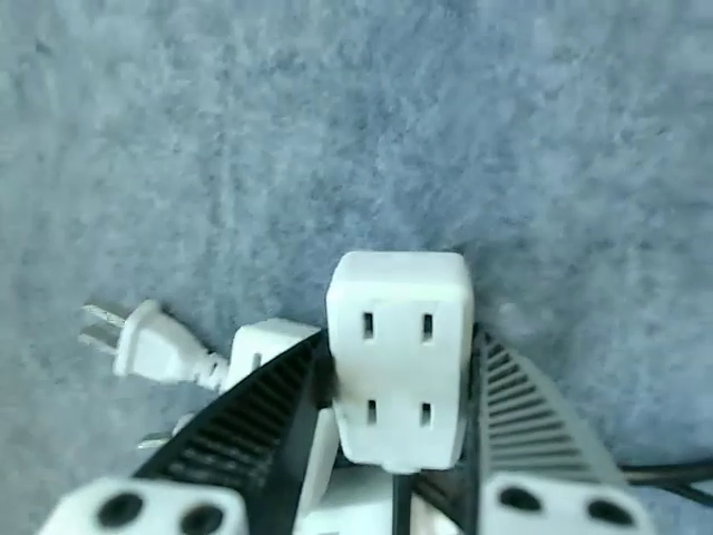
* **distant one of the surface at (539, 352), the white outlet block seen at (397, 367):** The surface at (539, 352).
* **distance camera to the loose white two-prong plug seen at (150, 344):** 15.0 cm.
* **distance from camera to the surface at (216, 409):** 9.5 cm.
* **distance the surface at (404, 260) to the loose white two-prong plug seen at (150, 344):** 8.4 cm.
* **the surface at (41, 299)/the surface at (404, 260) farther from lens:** The surface at (41, 299).
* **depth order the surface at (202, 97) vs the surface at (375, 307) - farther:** The surface at (202, 97).
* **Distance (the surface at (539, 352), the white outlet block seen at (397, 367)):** 4.9 cm.
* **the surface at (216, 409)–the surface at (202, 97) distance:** 8.1 cm.
